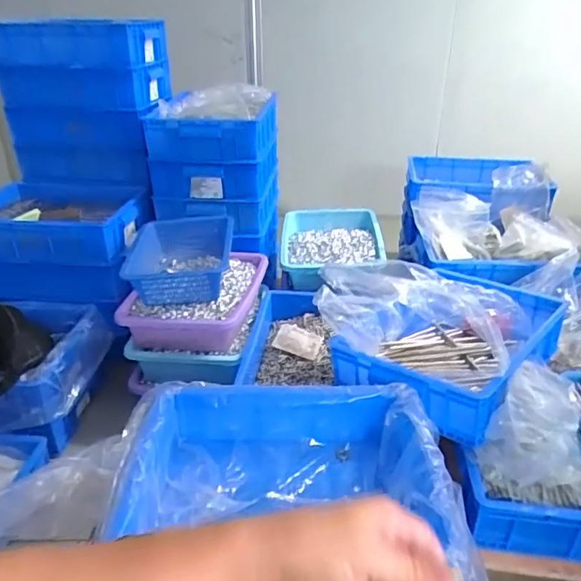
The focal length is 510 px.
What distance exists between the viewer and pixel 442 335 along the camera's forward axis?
1110 millimetres

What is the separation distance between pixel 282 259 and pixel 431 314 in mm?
450

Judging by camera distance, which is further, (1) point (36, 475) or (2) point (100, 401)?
(2) point (100, 401)

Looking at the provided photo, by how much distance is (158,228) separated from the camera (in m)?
1.330

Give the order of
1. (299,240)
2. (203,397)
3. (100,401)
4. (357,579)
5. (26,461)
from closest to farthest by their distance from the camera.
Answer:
(357,579)
(203,397)
(26,461)
(100,401)
(299,240)

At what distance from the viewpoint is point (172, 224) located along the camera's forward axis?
4.389ft

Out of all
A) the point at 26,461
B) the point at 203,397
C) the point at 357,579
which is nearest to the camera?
the point at 357,579

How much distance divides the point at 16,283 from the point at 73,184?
13.22 inches

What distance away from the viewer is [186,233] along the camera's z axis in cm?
134.6

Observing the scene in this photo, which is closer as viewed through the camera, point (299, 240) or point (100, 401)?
point (100, 401)

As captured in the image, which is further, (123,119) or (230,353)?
(123,119)

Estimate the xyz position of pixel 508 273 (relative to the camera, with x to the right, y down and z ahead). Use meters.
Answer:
(0.531, -0.042, 1.238)

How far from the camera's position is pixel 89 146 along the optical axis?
1.337m

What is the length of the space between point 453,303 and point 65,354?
82.1cm

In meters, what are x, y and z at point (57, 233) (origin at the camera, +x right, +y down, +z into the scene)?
(-0.563, -0.138, 1.233)

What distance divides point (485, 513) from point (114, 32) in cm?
140.1

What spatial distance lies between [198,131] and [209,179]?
12.5 centimetres

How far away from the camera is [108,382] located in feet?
4.467

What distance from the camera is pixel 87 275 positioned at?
1235mm

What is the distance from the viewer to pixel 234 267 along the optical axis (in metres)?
1.311

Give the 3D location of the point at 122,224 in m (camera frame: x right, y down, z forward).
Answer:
(-0.444, -0.173, 1.346)

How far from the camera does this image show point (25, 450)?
40.55 inches

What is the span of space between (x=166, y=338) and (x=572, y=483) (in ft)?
2.699
